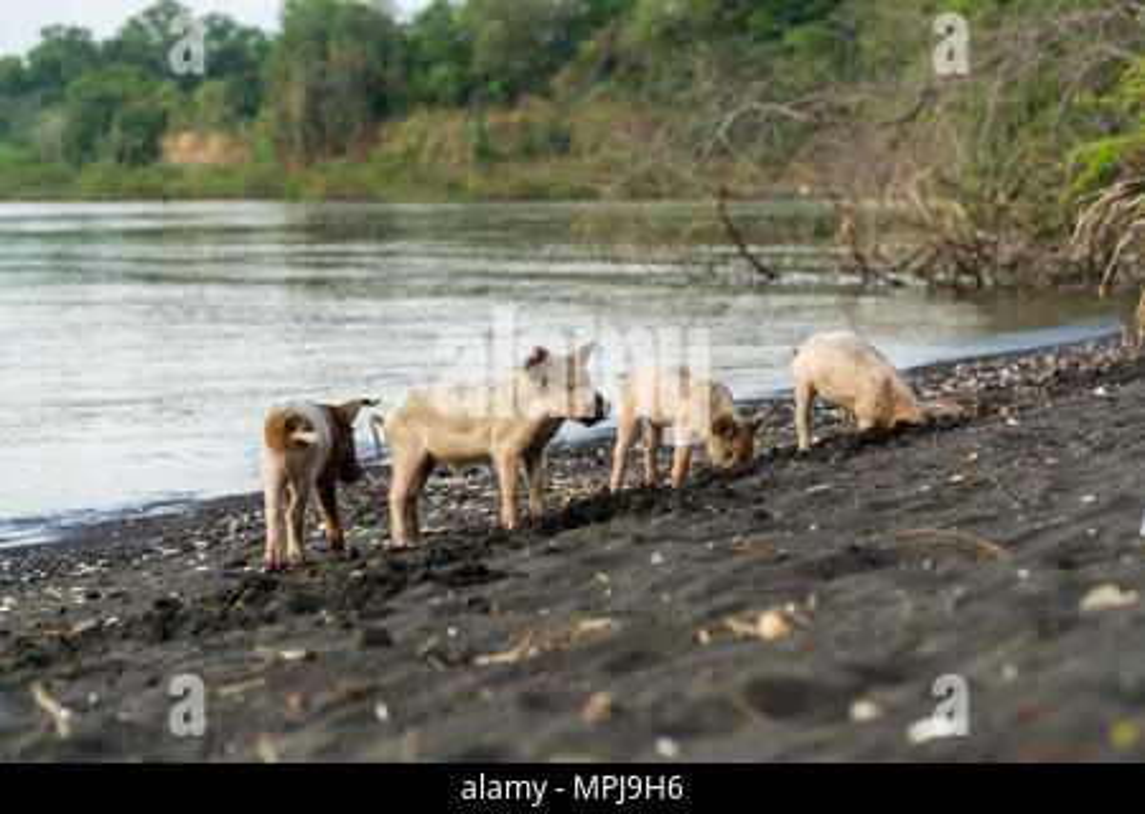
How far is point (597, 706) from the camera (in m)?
4.215
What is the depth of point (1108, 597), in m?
4.410
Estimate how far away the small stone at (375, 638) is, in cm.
516.0
